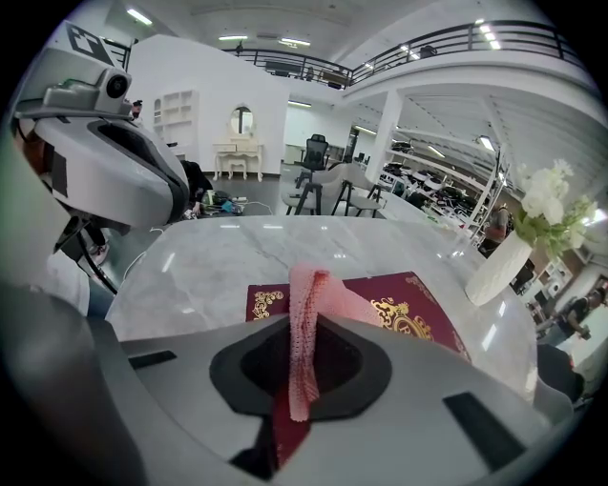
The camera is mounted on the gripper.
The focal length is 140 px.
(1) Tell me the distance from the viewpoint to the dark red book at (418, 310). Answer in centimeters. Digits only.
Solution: 13.1
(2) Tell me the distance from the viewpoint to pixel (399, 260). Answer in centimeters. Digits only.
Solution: 27.3
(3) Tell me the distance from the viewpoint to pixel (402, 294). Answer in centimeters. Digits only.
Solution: 14.7
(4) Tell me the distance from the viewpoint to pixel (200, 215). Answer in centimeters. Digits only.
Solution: 151.9
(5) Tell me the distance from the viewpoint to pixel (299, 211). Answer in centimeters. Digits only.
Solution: 115.6
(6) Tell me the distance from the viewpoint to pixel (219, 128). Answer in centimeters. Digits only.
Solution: 223.8
